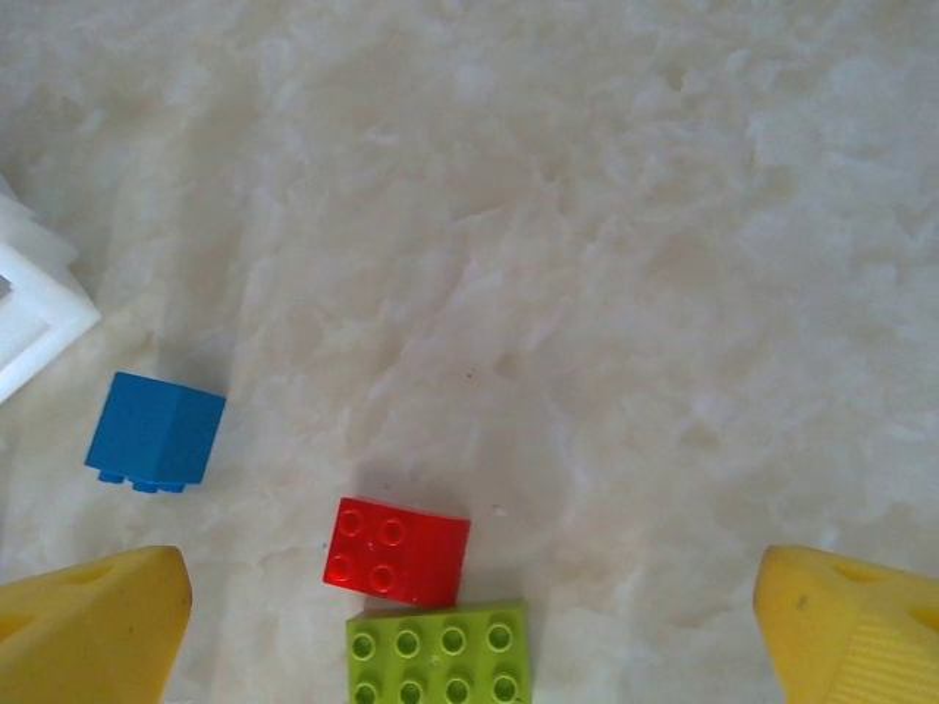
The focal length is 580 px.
Euclidean distance to the gripper's fingertips: which is smaller, that of the small red lego at 392,553 or that of the blue lego at 157,426? Name the object.
the small red lego
Which vertical image direction gets the gripper out of the way of the green lego at 455,656?
up
Left or right: which way does the green lego at 455,656 travel to reach the blue lego at 157,426 in this shot?
left
Would the fingertips overshoot the level of the green lego at 455,656 were the gripper moved 3.1 cm forward along its axis?
no
